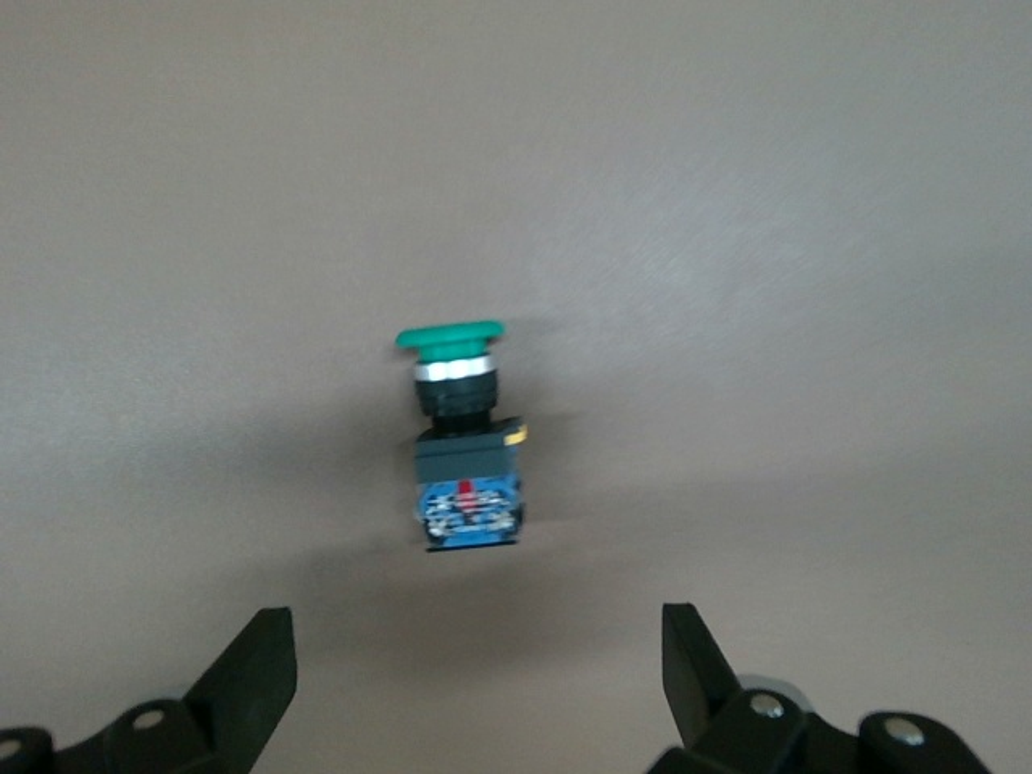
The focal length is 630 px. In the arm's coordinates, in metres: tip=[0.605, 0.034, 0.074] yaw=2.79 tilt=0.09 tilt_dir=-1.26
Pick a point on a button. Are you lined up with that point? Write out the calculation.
Button: at (460, 432)
Going straight down, the gripper lands at: (495, 557)
Offset right in the image ≈ -0.011 m
Offset up in the image ≈ 0.043 m
Image right, in the arm's axes = (cos(yaw), sin(yaw)) = (cos(2.79), sin(2.79)) = (-0.939, 0.344)
Image up, in the arm's axes = (-sin(yaw), cos(yaw)) = (-0.344, -0.939)
Move = offset right × image right + offset up × image up = -0.011 × (-0.939, 0.344) + 0.043 × (-0.344, -0.939) = (-0.004, -0.044) m
Goal = tip + move = (0.605, 0.034) + (-0.004, -0.044) = (0.601, -0.010) m
Length of the move = √((-0.004)² + (-0.044)²) = 0.044 m
Lined up (within 0.02 m)? 0.044 ≥ 0.02, so no
